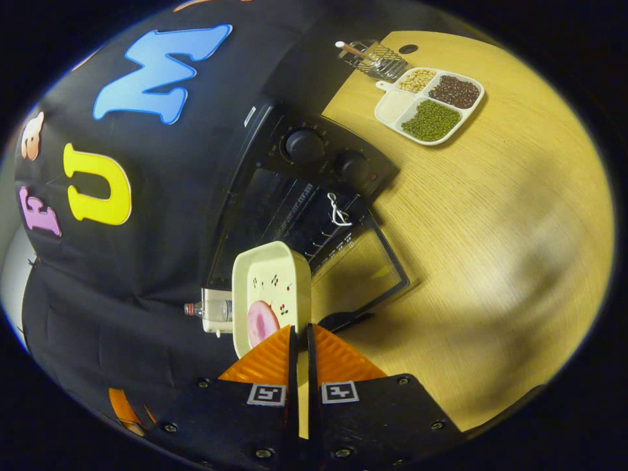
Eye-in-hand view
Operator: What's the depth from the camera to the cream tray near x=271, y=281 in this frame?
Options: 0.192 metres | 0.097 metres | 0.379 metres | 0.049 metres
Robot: 0.192 metres
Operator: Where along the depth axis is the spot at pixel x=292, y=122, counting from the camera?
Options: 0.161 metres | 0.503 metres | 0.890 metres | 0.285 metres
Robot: 0.161 metres
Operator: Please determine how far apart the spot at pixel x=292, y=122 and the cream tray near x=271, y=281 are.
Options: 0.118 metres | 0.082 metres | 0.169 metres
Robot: 0.169 metres
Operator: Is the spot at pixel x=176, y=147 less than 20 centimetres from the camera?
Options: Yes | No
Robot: No
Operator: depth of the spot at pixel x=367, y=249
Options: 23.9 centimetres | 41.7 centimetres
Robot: 23.9 centimetres
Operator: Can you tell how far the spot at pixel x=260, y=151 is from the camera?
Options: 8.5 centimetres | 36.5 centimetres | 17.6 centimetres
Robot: 17.6 centimetres
